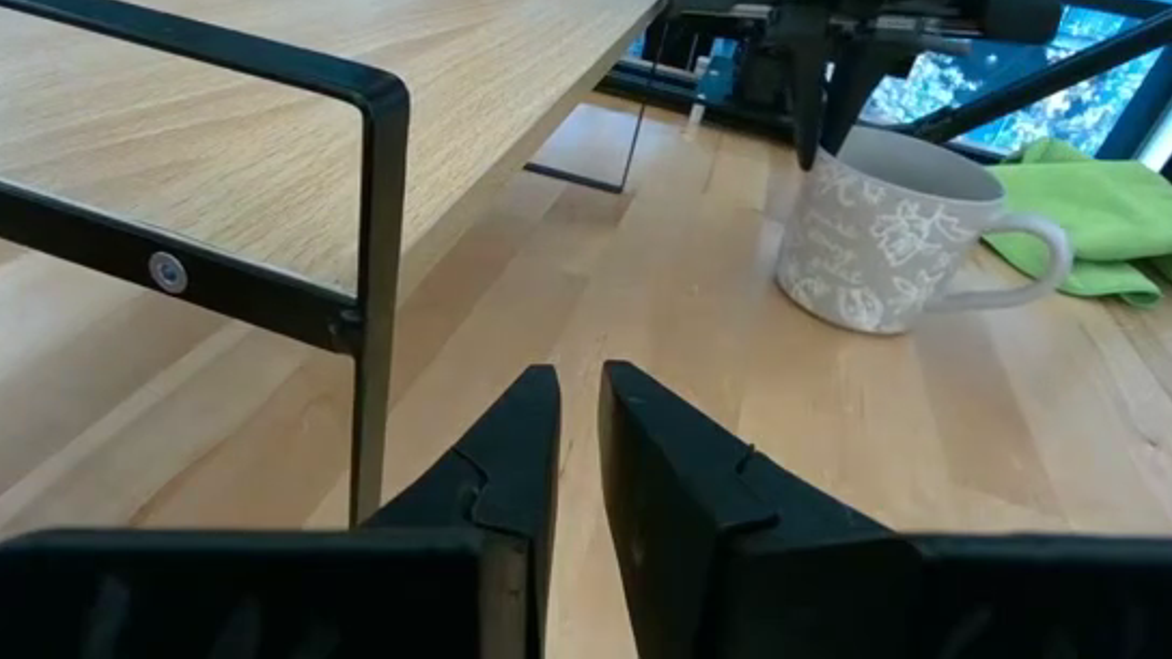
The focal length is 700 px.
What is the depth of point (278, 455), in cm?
27.8
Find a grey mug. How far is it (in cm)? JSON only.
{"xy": [899, 205], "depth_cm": 37.2}
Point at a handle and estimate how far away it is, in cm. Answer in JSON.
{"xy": [979, 300], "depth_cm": 42.8}
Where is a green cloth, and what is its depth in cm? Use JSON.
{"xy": [1123, 214], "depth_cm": 55.2}
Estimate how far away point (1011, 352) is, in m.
0.429
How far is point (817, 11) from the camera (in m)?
0.362
